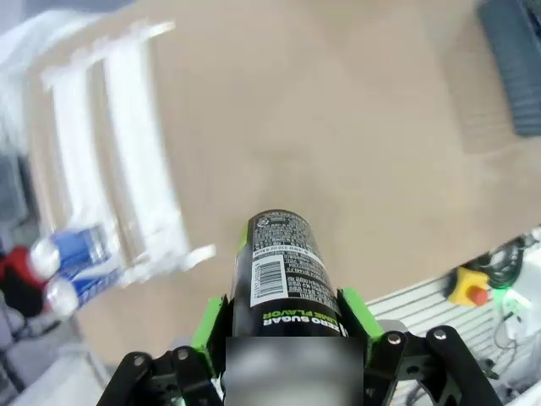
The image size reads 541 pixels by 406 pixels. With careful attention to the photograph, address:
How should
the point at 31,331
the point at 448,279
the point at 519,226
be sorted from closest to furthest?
the point at 519,226 → the point at 448,279 → the point at 31,331

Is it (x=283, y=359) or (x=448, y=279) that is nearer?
(x=283, y=359)

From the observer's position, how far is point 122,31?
39.5 cm

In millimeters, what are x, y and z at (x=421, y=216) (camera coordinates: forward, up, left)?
(450, 2, -231)

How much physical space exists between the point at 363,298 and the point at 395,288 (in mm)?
56

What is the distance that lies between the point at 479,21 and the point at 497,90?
145 mm

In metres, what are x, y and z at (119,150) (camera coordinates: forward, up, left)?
(0.421, 0.105, 0.242)

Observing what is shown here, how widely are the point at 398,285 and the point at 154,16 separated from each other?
0.595 m

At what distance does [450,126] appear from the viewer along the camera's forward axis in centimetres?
43.2

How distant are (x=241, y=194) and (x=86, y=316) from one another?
1.189 feet

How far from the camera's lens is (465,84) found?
422 millimetres

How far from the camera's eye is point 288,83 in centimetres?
41.9

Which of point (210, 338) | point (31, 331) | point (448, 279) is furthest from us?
point (31, 331)

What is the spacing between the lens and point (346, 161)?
436 millimetres

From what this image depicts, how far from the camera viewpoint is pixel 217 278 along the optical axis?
45.5 centimetres

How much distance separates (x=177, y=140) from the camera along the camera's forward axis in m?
0.426

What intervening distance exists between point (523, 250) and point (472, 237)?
300mm

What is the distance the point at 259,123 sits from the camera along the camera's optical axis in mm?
426

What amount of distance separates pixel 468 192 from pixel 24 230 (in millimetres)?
1949

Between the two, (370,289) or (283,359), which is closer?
(283,359)

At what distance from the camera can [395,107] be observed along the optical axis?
42.7 cm

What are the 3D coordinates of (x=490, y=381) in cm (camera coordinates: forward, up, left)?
(63.8, -47.1, -62.0)
